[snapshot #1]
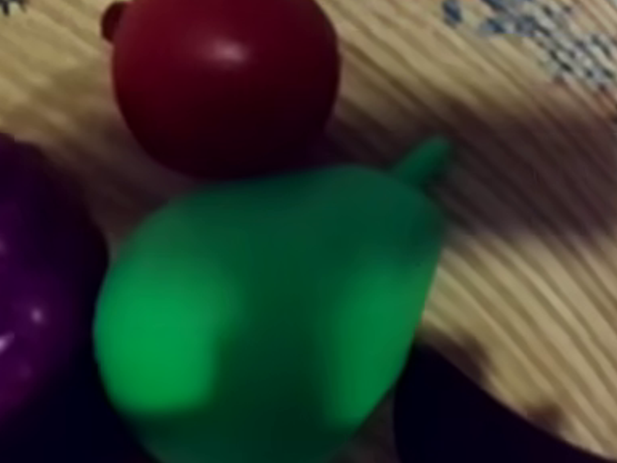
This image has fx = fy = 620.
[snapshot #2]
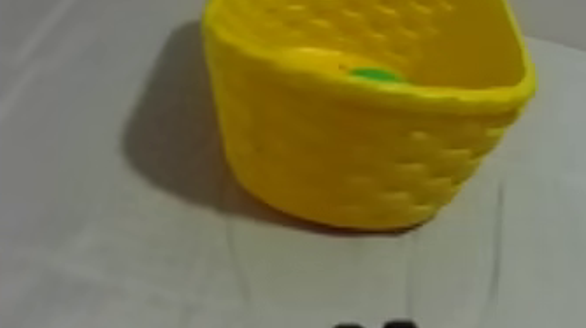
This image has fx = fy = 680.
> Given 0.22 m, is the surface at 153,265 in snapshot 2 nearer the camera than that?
No.
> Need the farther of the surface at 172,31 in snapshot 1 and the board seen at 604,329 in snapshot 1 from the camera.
The board seen at 604,329 in snapshot 1.
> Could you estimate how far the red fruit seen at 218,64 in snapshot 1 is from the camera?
0.118 m.
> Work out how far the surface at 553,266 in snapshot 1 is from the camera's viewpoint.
0.160 m.
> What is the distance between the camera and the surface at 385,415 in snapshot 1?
0.172 m.
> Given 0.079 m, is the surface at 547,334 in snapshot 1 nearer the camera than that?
No.
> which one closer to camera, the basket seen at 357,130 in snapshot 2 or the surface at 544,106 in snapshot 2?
The basket seen at 357,130 in snapshot 2.
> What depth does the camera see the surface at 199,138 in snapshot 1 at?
0.124 m.
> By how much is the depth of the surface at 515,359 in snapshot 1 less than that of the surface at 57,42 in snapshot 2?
0.353 m.
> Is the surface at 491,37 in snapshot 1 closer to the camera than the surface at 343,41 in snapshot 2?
Yes.
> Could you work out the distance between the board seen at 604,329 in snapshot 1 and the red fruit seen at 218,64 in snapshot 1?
0.125 m.
